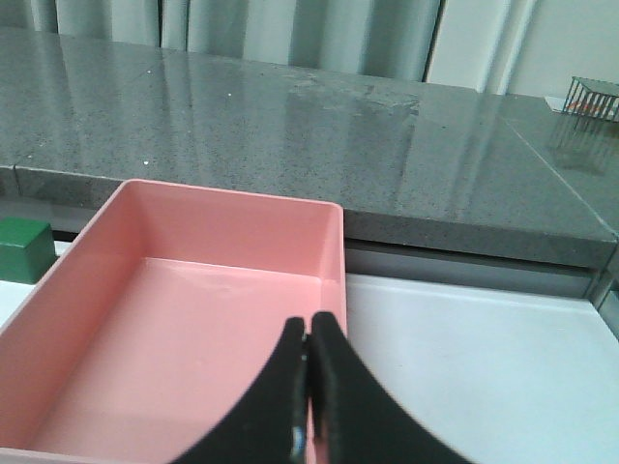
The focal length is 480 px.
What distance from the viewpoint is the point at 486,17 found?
41.52 inches

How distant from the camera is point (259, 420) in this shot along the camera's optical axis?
0.071 m

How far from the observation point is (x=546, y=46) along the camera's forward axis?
109.5 centimetres

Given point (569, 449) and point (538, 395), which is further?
point (538, 395)

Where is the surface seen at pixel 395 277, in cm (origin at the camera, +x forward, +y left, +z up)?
(61.0, -11.4, -7.3)

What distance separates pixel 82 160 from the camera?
1.852ft

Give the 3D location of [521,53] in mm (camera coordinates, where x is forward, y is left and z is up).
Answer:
(1102, -494, 384)

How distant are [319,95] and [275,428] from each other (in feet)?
3.000

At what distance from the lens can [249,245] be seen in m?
0.558

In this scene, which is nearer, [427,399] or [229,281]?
[427,399]

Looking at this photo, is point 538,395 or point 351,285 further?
point 351,285

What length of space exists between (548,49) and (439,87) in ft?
0.837

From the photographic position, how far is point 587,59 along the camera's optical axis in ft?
3.643

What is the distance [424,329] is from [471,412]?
0.107m

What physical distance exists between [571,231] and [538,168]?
198 millimetres

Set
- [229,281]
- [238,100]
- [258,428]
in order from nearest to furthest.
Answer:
[258,428], [229,281], [238,100]

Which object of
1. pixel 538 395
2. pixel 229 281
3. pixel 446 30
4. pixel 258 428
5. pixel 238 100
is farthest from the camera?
pixel 446 30

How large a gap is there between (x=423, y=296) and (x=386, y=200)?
4.93 inches

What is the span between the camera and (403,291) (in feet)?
1.928

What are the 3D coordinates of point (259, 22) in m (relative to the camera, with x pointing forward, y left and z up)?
(1.094, 0.106, 0.453)

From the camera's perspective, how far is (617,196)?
2.253 feet

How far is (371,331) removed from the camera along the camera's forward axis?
52.0cm

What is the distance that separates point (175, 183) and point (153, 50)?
0.626 meters
